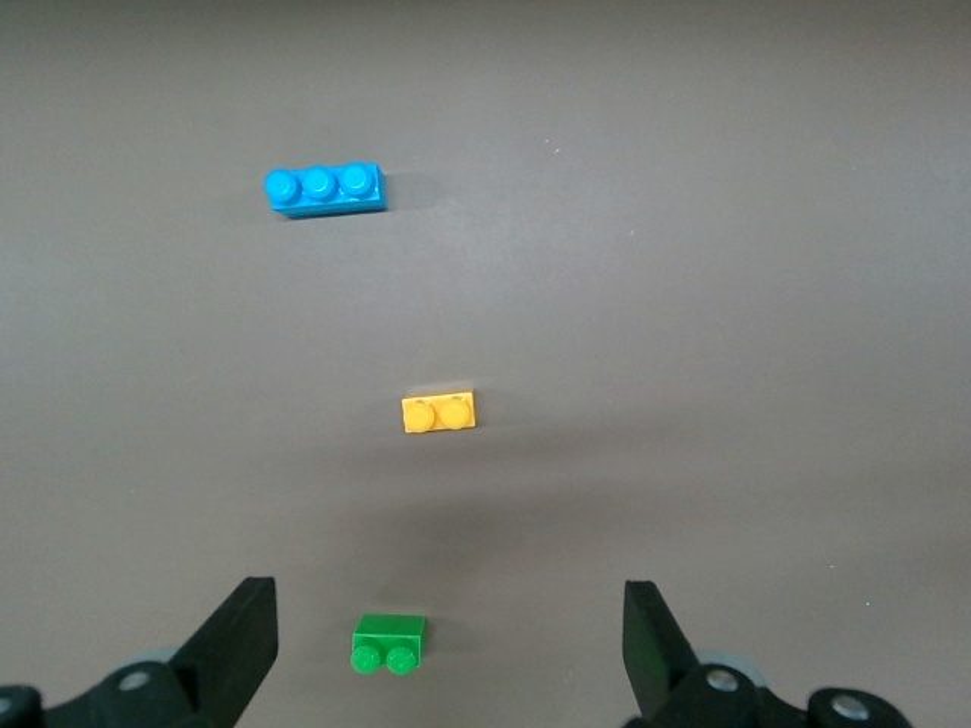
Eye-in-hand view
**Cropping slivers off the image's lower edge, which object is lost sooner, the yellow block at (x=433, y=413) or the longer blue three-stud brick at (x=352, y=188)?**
The yellow block

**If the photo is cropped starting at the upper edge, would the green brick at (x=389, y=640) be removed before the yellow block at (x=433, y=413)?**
No

